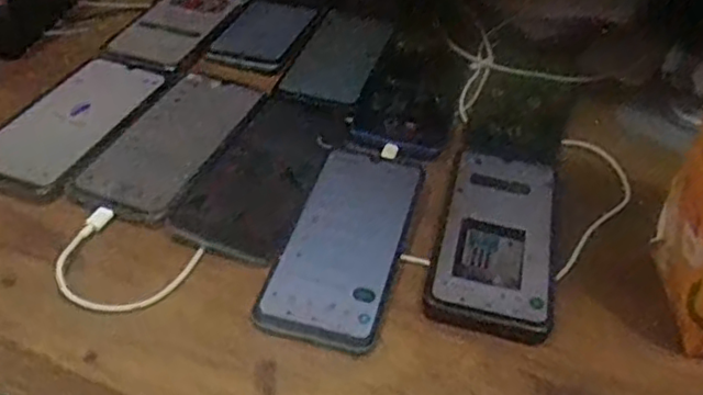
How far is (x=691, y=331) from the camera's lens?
429 millimetres

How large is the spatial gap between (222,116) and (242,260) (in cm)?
15.9

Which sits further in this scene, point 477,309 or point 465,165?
point 465,165

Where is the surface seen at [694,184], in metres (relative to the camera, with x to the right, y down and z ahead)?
(0.194, -0.007, 0.410)

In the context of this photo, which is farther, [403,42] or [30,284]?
[403,42]

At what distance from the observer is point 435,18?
0.718 metres

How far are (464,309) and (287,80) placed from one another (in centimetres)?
27.6

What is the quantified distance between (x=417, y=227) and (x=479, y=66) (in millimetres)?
254

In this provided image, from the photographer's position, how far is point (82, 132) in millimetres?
547

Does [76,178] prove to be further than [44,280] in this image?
Yes

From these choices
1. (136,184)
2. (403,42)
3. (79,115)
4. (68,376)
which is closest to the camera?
(68,376)

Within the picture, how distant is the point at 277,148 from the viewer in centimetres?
54.6

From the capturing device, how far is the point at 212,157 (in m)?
0.537

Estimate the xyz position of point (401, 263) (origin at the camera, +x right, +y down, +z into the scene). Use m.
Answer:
(0.033, 0.044, 0.480)

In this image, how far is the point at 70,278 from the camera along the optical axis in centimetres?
44.9

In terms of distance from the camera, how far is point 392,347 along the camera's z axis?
42.0 cm

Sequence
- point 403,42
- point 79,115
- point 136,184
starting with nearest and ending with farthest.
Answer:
point 136,184 < point 79,115 < point 403,42

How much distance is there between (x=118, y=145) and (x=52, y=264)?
4.60 inches

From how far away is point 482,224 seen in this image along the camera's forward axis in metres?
0.498

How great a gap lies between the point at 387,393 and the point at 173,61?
15.02 inches

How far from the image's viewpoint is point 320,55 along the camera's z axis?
2.126 feet

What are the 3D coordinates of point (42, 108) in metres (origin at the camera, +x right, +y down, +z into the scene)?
(-0.242, -0.070, 0.568)

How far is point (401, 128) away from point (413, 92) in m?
0.044
